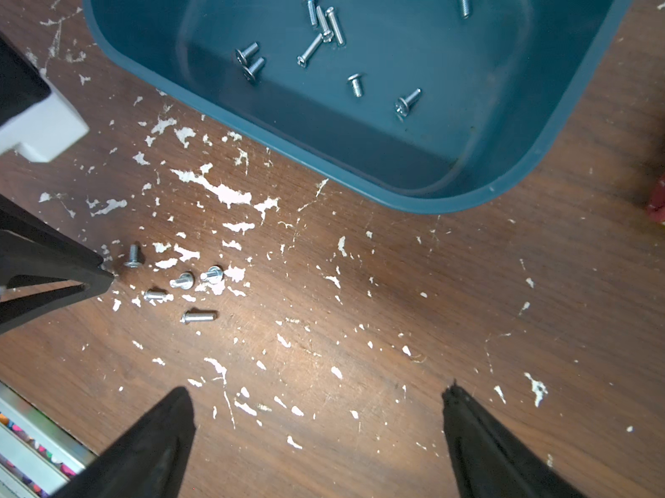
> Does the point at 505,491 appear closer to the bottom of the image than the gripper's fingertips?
yes
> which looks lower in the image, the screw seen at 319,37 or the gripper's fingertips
the gripper's fingertips
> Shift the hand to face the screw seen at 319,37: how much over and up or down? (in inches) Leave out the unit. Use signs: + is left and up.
-0.1, 4.7
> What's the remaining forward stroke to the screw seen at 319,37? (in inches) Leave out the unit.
6.5
